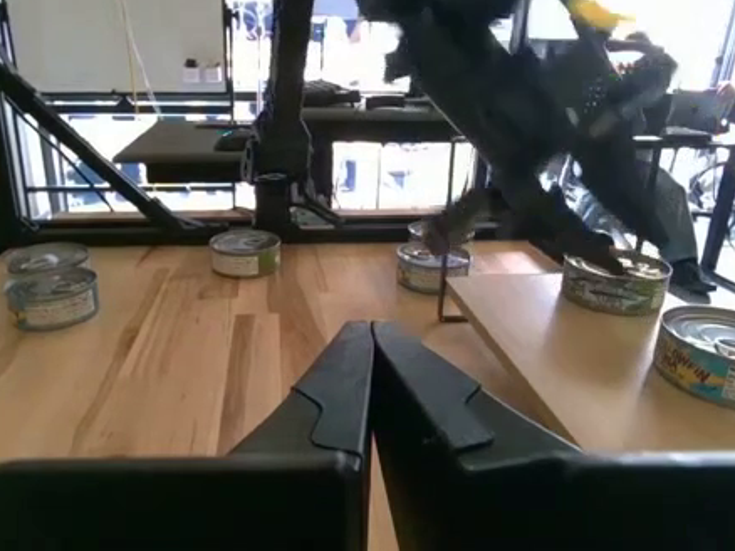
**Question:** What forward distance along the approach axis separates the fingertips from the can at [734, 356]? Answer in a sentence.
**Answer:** Along the tool axis, the can at [734, 356] sits beyond the tool tip by 18.6 centimetres.

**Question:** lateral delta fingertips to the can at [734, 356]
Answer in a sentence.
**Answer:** The lateral move that lines the hand up with the can at [734, 356] is 23.5 centimetres to the right.

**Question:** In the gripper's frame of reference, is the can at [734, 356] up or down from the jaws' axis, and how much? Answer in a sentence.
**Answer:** The vertical component of the can at [734, 356]'s offset from the gripper axis, in the wrist image, is 11.8 centimetres down.

